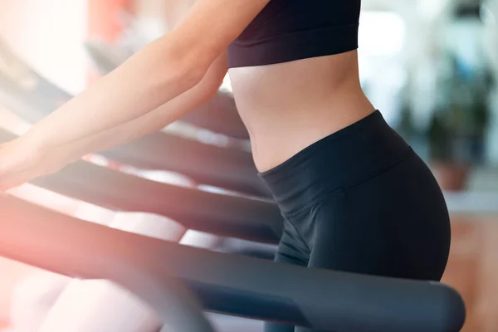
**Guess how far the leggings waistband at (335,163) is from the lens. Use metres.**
It's roughly 1.780 metres from the lens.

